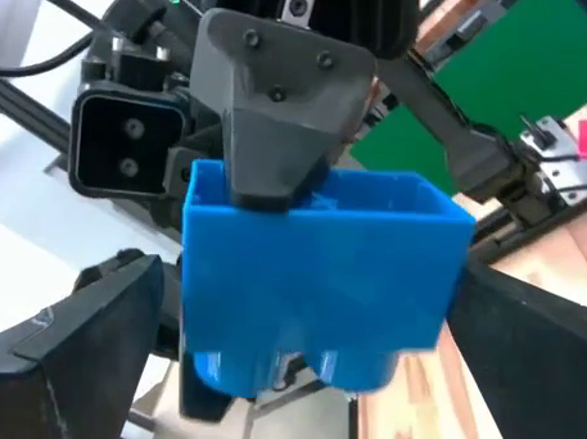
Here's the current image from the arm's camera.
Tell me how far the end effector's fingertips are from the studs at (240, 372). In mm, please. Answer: about 30 millimetres
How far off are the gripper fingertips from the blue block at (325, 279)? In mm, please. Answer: about 17 millimetres
